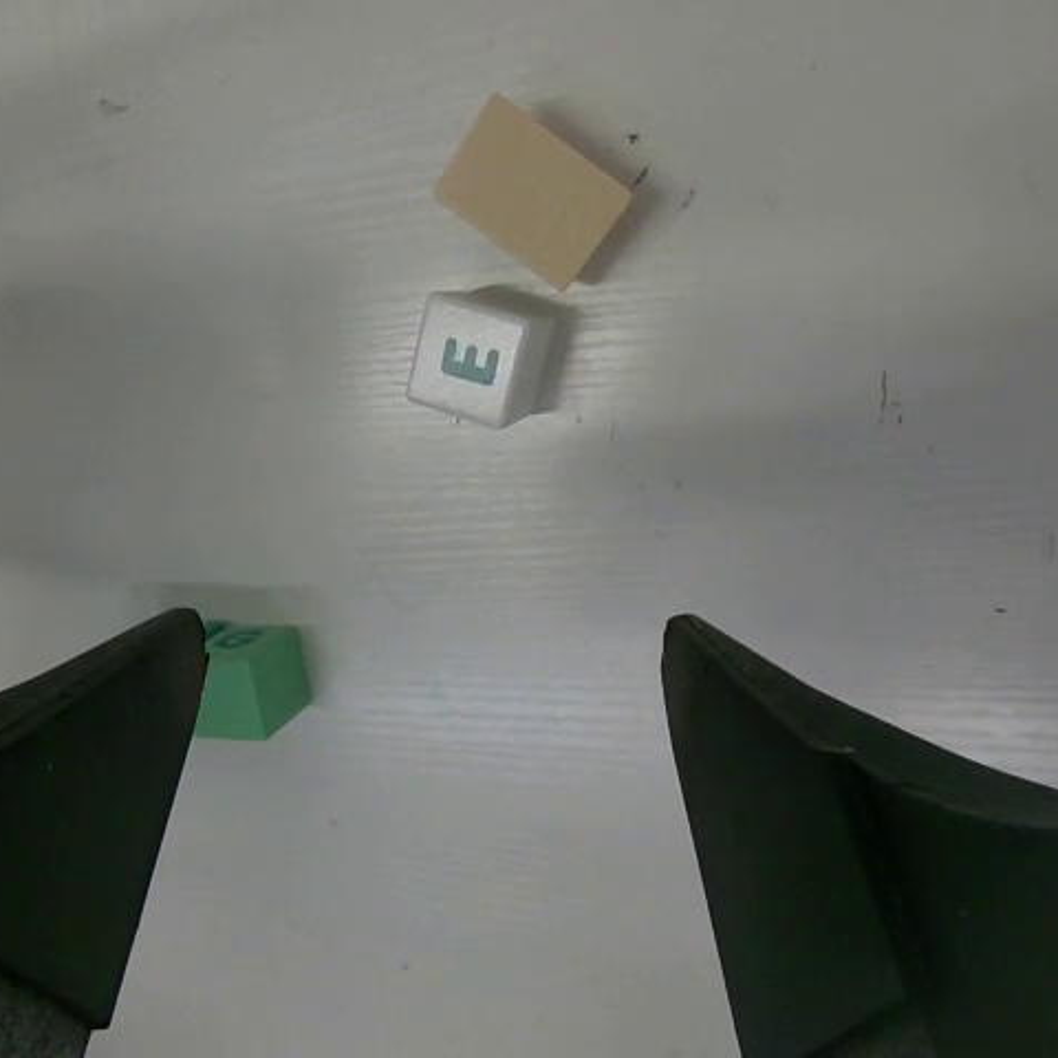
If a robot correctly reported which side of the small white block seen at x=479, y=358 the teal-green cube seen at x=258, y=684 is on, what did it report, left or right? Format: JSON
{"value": "left"}
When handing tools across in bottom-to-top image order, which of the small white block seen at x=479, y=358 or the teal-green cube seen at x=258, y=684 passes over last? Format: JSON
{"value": "the small white block"}
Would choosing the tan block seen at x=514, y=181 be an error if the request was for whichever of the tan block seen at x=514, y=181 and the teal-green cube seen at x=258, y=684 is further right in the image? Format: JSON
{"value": "no"}
